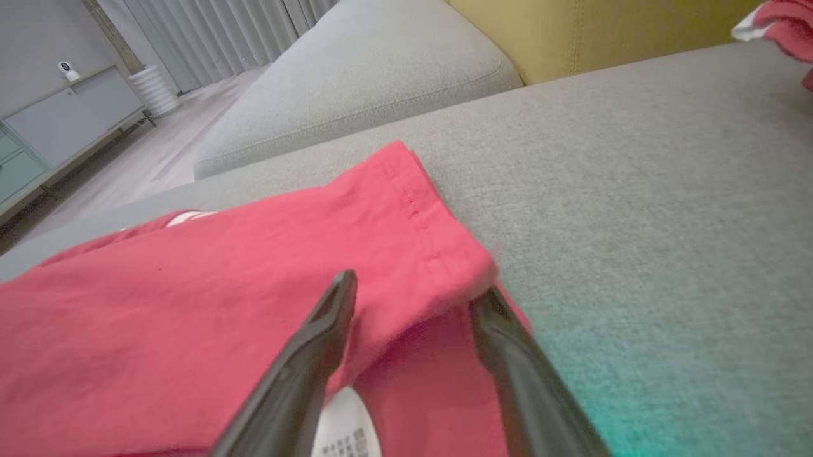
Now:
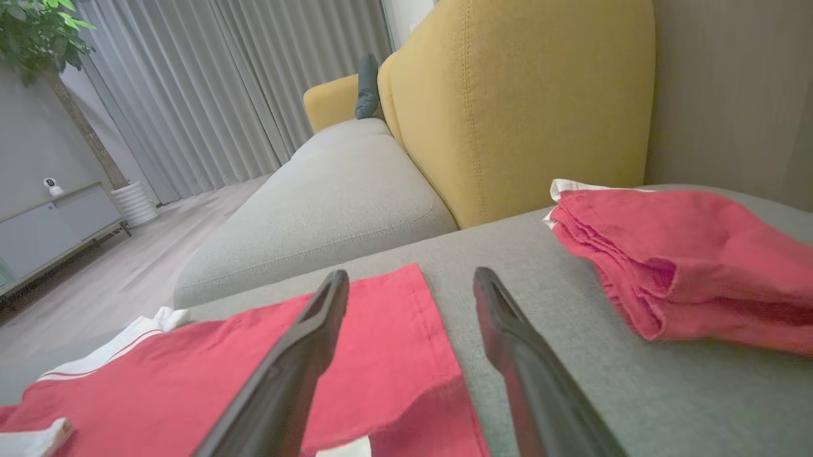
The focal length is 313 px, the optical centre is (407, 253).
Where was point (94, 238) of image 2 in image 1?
[120, 128]
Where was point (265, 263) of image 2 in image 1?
[292, 132]
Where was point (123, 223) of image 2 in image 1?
[146, 112]
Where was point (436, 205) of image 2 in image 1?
[504, 62]
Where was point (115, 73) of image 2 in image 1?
out of view
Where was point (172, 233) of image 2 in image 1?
[195, 122]
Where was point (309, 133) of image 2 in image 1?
[332, 4]
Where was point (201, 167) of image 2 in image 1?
[217, 49]
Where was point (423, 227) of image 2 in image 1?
[487, 90]
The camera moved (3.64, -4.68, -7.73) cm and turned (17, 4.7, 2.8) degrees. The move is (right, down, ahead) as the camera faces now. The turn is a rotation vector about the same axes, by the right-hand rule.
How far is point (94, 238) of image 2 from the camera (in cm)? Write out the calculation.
Same point in image 1: (120, 128)
Lens distortion: too large to triangulate
Depth by eye ≈ 231.8 cm
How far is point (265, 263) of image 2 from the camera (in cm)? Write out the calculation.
Same point in image 1: (292, 132)
Lens distortion: small
Corrected for the turn = (292, 132) rotated by (-17, -4.7, -2.8) degrees = (267, 234)
Shift in y = 234 - 263 = -29 px
Pixels from centre = 234 - 253 = -19 px
Depth = (focal length × move down - pixels from centre × move ahead) / shift = (313 × (-4.68) - (-19) × (-7.73)) / (-29) = (-1464.84 - 146.87) / (-29) = -1611.71 / (-29) = 55.6 cm
